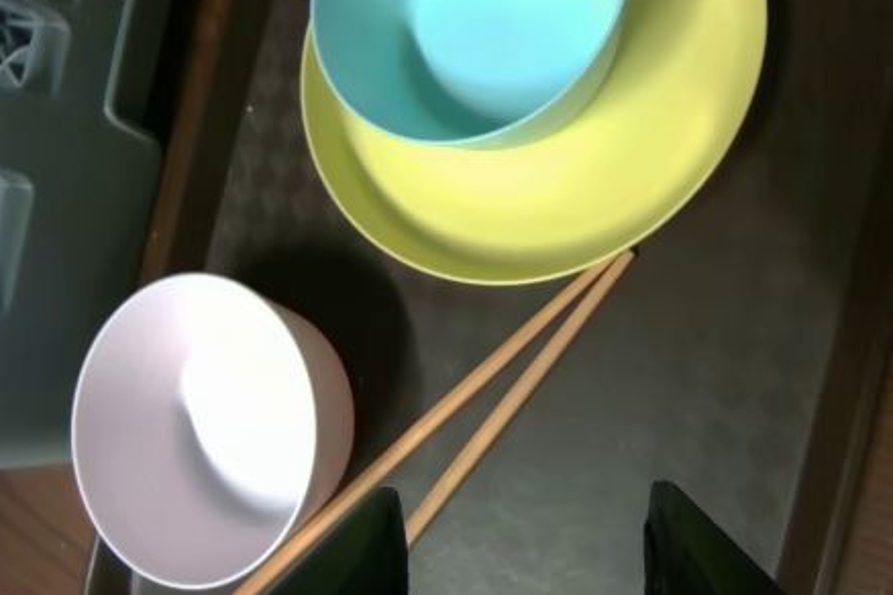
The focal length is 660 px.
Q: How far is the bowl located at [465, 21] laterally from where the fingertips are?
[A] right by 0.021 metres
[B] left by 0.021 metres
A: B
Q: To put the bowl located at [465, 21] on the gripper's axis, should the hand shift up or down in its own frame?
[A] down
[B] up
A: B
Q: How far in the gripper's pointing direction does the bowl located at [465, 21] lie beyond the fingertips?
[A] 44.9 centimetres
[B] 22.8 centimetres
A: B
